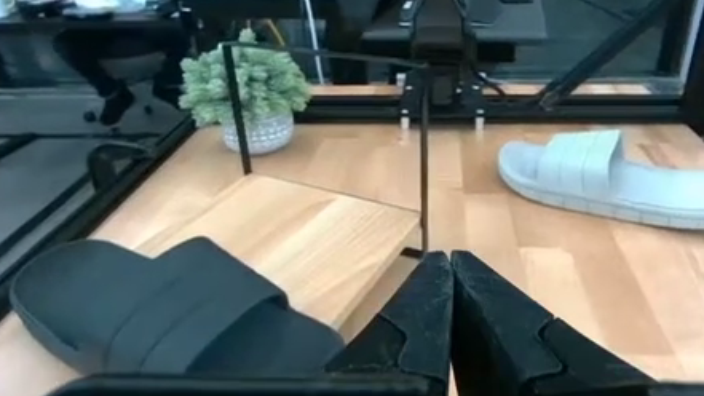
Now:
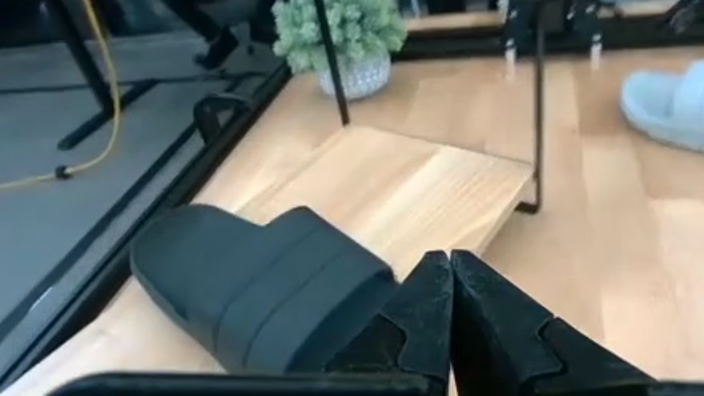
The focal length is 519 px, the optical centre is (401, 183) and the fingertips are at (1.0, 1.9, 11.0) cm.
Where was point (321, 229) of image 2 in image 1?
[219, 257]
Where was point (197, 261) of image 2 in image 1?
[87, 291]
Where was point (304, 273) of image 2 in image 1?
[200, 296]
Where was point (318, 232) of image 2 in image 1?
[216, 260]
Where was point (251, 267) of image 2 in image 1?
[146, 292]
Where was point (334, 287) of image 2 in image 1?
[229, 309]
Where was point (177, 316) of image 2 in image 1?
[62, 346]
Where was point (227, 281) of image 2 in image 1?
[120, 306]
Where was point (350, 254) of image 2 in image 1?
[247, 280]
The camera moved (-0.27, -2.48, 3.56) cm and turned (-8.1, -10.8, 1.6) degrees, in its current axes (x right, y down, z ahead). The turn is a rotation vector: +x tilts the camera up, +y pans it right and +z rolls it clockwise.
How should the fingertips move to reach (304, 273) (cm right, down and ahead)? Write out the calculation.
In image 1: (200, 296)
Lens distortion: small
Without the rotation = (200, 296) rotated by (8.1, 10.8, -1.6) degrees = (311, 221)
Parallax in y = 221 − 273 = -52 px
Pixels from centre = 221 − 183 = 38 px
Depth = (focal length × move down − pixels from centre × move ahead) ÷ parallax = (519 × (-2.48) − 38 × 3.56) ÷ (-52) = (-1287.12 − 135.28) ÷ (-52) = -1422.4 ÷ (-52) = 27.4 cm
Right of the camera = (x − centre x) × depth ÷ focal length = (304 − 401) × 27.4 ÷ 519 = -5.1 cm
Down from the camera = (y − centre y) × depth ÷ focal length = (273 − 183) × 27.4 ÷ 519 = 4.8 cm
From the fingertips = (right, down, depth) − fingertips = (-5.1, 4.8, 27.4) − (1.0, 1.9, 11.0) = (-6.1, 2.9, 16.4) cm
Between the fingers? no
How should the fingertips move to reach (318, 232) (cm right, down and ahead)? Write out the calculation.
In image 1: (216, 260)
Lens distortion: small
Without the rotation = (216, 260) rotated by (8.1, 10.8, -1.6) degrees = (323, 188)
Parallax in y = 188 − 232 = -44 px
Pixels from centre = 188 − 183 = 5 px
Depth = (focal length × move down − pixels from centre × move ahead) ÷ parallax = (519 × (-2.48) − 5 × 3.56) ÷ (-44) = (-1287.12 − 17.8) ÷ (-44) = -1304.92 ÷ (-44) = 29.7 cm
Right of the camera = (x − centre x) × depth ÷ focal length = (318 − 401) × 29.7 ÷ 519 = -4.7 cm
Down from the camera = (y − centre y) × depth ÷ focal length = (232 − 183) × 29.7 ÷ 519 = 2.8 cm
From the fingertips = (right, down, depth) − fingertips = (-4.7, 2.8, 29.7) − (1.0, 1.9, 11.0) = (-5.7, 0.9, 18.7) cm
Between the fingers? no
